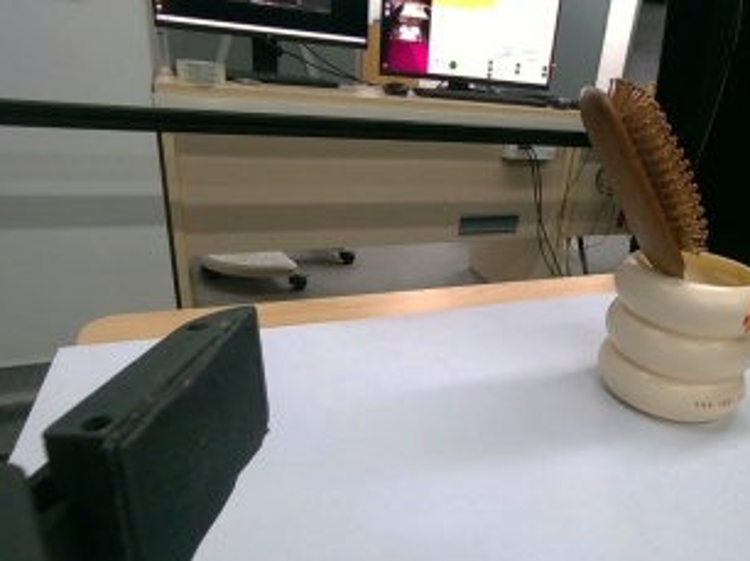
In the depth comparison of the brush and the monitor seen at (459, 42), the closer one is the brush.
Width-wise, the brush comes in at 0.045 m.
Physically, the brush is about 0.103 m in length.
